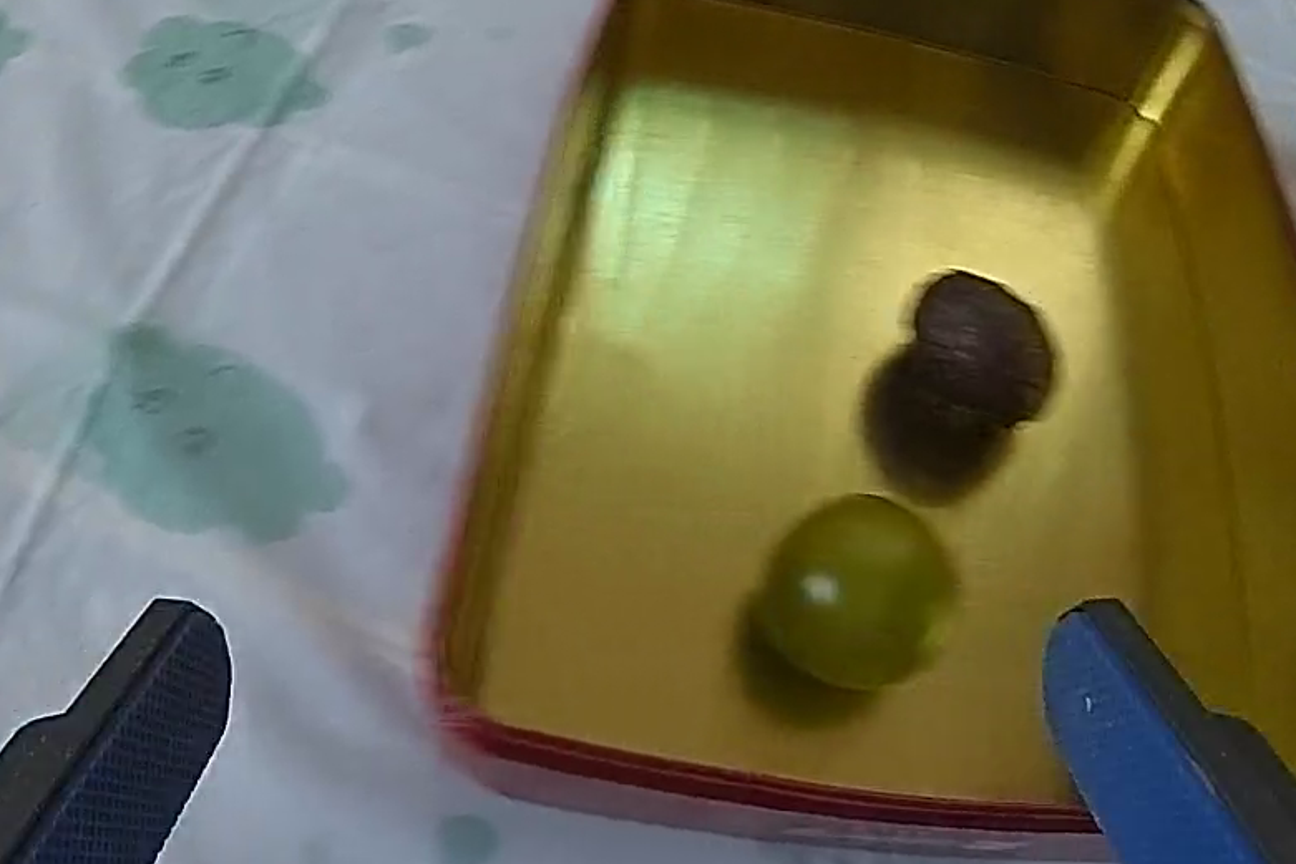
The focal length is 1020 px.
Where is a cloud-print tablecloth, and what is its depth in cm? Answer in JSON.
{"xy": [15, 223], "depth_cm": 23.1}
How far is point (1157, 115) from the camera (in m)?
0.29
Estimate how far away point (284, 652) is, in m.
0.18
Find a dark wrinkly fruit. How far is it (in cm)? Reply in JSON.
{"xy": [969, 364], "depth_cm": 20.7}
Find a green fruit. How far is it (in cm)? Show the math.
Position in the image: (853, 591)
Endpoints: (816, 682), (896, 501)
Span in the image = sqrt((896 - 816)^2 + (682 - 501)^2) = 198 px
True span: about 3.6 cm
Depth = focal length * true span / span in the image = 1020 * 3.6 / 198 = 18.5 cm
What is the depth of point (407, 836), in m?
0.17
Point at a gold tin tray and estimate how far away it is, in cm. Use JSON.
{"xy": [1210, 355], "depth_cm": 24.6}
